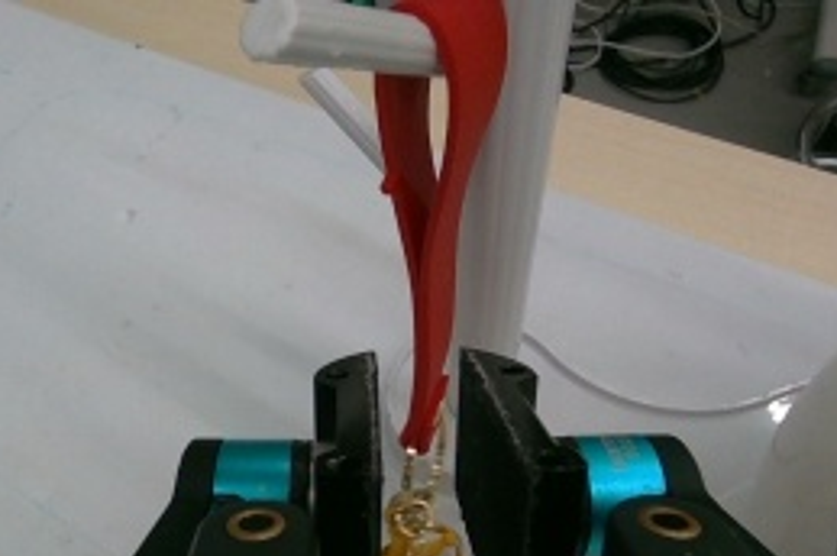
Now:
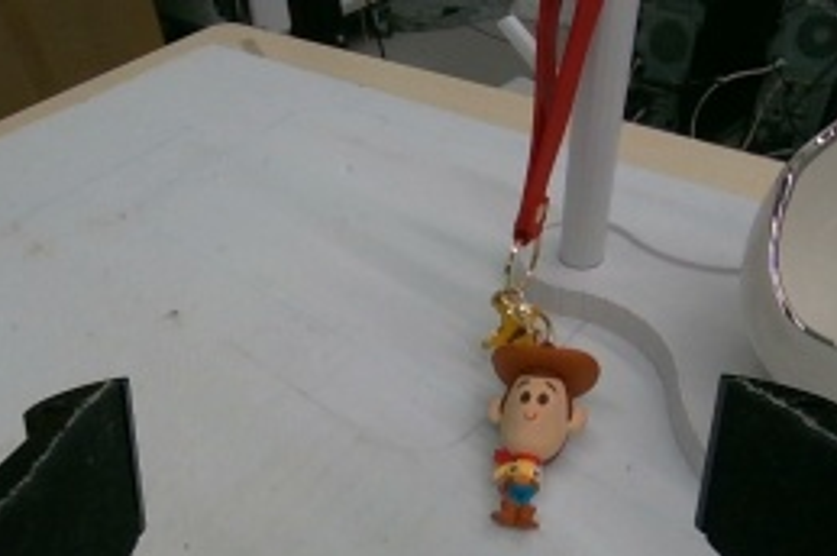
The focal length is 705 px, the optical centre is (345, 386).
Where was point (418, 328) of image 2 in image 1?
hidden
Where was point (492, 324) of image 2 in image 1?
hidden
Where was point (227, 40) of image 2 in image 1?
out of view
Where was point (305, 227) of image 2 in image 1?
[71, 341]
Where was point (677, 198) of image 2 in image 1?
[598, 243]
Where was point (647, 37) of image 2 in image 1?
out of view
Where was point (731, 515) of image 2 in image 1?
on the gripper
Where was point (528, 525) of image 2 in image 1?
out of view
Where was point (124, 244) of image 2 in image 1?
out of view
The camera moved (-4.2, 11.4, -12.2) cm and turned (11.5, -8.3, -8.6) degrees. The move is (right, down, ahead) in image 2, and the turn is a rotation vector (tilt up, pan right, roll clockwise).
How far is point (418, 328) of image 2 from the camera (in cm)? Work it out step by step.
Same point in image 1: hidden, so can't triangulate
Estimated depth ≈ 32.2 cm
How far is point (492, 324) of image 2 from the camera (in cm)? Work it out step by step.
Same point in image 1: hidden, so can't triangulate
Estimated depth ≈ 31.7 cm
